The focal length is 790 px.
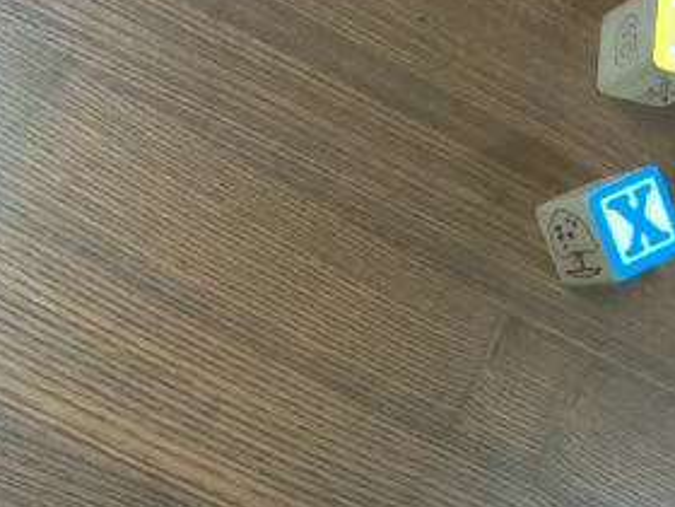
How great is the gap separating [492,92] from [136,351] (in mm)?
151

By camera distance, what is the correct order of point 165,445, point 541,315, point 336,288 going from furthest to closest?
point 541,315 > point 336,288 > point 165,445

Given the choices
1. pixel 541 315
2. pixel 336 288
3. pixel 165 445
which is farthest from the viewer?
pixel 541 315

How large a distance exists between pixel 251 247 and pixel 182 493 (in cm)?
7.9

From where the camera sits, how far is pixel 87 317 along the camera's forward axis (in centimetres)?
23.1

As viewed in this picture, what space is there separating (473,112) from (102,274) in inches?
5.41

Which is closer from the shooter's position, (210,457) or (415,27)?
(210,457)

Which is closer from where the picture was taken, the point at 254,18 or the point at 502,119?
the point at 254,18

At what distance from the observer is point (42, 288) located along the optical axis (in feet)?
0.746

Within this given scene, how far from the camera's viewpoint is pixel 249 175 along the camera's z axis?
25.0cm

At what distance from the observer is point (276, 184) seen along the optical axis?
253 mm

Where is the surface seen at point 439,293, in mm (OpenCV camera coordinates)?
(34, 14, 266)

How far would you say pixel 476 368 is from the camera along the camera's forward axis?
268mm

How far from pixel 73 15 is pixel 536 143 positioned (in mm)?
161

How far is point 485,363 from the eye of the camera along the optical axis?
269mm

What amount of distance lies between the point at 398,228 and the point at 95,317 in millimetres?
103

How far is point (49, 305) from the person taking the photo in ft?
0.746

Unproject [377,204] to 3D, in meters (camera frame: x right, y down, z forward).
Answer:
(0.013, -0.016, 0.263)

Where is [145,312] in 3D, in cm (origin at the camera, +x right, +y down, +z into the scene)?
(-5.9, 1.8, 23.6)

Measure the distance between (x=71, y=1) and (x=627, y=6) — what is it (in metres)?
0.189

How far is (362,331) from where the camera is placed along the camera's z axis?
257mm

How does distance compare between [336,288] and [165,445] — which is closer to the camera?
[165,445]

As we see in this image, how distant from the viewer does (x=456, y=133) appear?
0.274m
